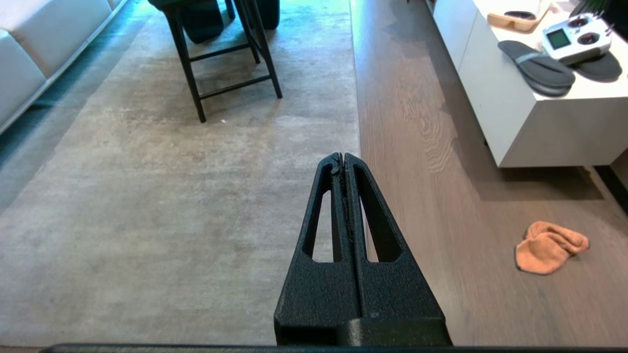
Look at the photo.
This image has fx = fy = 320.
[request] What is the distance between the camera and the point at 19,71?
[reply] roughly 58.6 inches
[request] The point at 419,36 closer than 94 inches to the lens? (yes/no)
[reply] yes
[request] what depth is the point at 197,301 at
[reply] roughly 39.7 inches
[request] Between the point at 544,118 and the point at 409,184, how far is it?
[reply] roughly 18.8 inches
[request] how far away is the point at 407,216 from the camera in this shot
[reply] roughly 45.1 inches
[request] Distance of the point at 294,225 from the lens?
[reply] roughly 45.7 inches
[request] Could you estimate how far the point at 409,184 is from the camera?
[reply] roughly 48.5 inches
